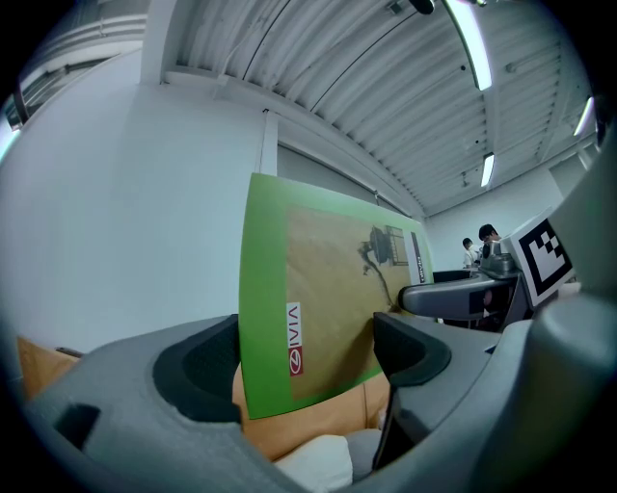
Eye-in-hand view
1. Is the book @ (328,298) more in the foreground than point (218,144)? (Y/N)
Y.
2. Is point (333,244) more in the foreground than point (402,177)? (Y/N)
Y.
3. Is point (414,160) more in the foreground than point (436,176)? (Y/N)
Y.
4. Is point (191,241) more in the foreground than point (371,150)? (Y/N)
Y.
5. Taking depth into account, what's the distance between point (333,244) and the book @ (328,298)? Round it.
Approximately 0.04 m.
